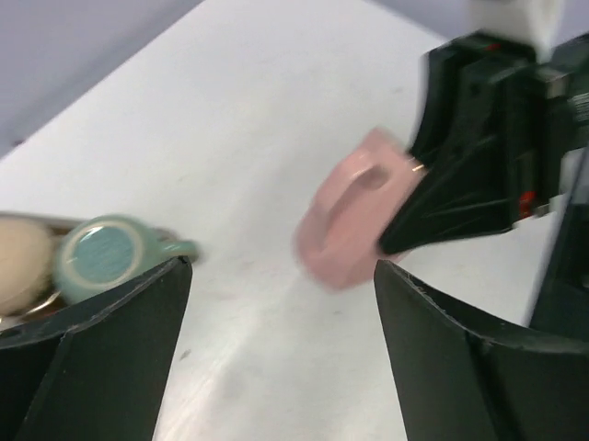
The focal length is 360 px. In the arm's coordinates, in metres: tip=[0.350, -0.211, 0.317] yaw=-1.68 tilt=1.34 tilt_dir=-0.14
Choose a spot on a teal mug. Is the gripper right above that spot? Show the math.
Teal mug: at (111, 248)
Spot straight below the gripper: (255, 351)
Gap right in the picture ≈ -0.152 m
Gap up in the picture ≈ 0.083 m
Picture right, in the arm's axes = (cos(yaw), sin(yaw)) = (cos(-1.68), sin(-1.68)) = (-0.109, -0.994)
Picture up, in the arm's axes = (-sin(yaw), cos(yaw)) = (0.994, -0.109)
Move = gap right × picture right + gap up × picture up = -0.152 × (-0.109, -0.994) + 0.083 × (0.994, -0.109) = (0.099, 0.142) m
New position = tip + move = (0.350, -0.211) + (0.099, 0.142) = (0.449, -0.069) m
Distance to move = √(0.099² + 0.142²) = 0.173 m
Lined up (within 0.02 m)? 0.173 ≥ 0.02, so no
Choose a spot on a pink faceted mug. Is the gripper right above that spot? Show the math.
Pink faceted mug: at (371, 184)
Spot straight below the gripper: (255, 351)
Gap right in the picture ≈ 0.059 m
Gap up in the picture ≈ 0.071 m
Picture right, in the arm's axes = (cos(yaw), sin(yaw)) = (cos(-1.68), sin(-1.68)) = (-0.109, -0.994)
Picture up, in the arm's axes = (-sin(yaw), cos(yaw)) = (0.994, -0.109)
Move = gap right × picture right + gap up × picture up = 0.059 × (-0.109, -0.994) + 0.071 × (0.994, -0.109) = (0.064, -0.066) m
New position = tip + move = (0.350, -0.211) + (0.064, -0.066) = (0.414, -0.277) m
Distance to move = √(0.064² + (-0.066)²) = 0.092 m
Lined up (within 0.02 m)? 0.092 ≥ 0.02, so no
